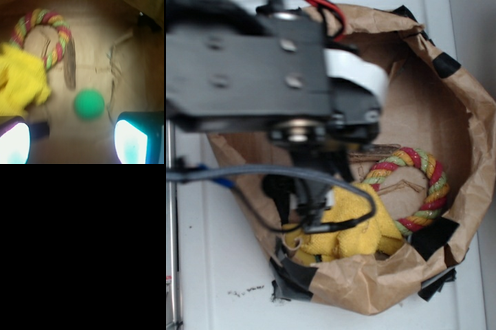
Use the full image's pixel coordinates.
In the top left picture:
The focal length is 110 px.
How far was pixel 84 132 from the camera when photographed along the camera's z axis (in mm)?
170

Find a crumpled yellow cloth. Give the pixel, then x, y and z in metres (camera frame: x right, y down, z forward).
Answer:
(7, 82), at (-0.073, 0.000, 0.102)

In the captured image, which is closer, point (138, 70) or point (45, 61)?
point (45, 61)

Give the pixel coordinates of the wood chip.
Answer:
(70, 64)

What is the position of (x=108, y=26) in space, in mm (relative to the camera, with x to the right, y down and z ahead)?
(41, -86, 179)

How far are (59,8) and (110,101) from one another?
15.9 cm

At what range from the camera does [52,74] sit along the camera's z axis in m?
0.17

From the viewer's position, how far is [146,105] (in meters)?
0.18

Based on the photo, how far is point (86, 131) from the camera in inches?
6.70

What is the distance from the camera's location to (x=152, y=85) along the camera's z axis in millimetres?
176

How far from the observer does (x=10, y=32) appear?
15.6 centimetres

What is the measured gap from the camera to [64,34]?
158 millimetres

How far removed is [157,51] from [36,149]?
0.754 ft

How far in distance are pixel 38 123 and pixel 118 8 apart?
0.21 meters

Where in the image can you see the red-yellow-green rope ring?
[43,34]

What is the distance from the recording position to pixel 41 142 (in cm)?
15.8

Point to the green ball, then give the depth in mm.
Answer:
(89, 104), 145 mm

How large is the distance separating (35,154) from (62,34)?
18.2cm

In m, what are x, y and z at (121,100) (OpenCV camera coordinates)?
(0.060, 0.028, 0.179)
